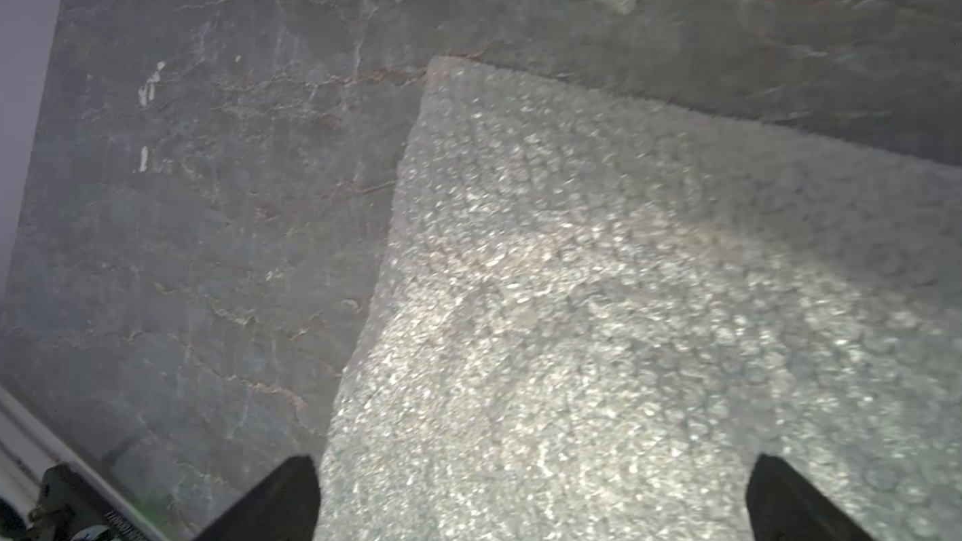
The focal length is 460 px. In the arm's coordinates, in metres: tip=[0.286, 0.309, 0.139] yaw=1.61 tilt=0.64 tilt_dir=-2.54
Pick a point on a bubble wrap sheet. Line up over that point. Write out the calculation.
Bubble wrap sheet: at (650, 360)
Spot straight below the gripper: (632, 362)
Gap right in the picture ~ 0.008 m
Gap up in the picture ~ 0.002 m
Picture right, in the arm's axes = (cos(yaw), sin(yaw)) = (cos(1.61), sin(1.61)) = (-0.039, 0.999)
Picture up, in the arm's axes = (-sin(yaw), cos(yaw)) = (-0.999, -0.039)
Move = gap right * picture right + gap up * picture up = 0.008 * (-0.039, 0.999) + 0.002 * (-0.999, -0.039) = (-0.002, 0.008) m
New position = tip + move = (0.286, 0.309) + (-0.002, 0.008) = (0.284, 0.317) m
Length of the move = sqrt((-0.002)**2 + 0.008**2) = 0.008 m
Lined up before moving (within 0.02 m)? 0.008 < 0.02, so yes
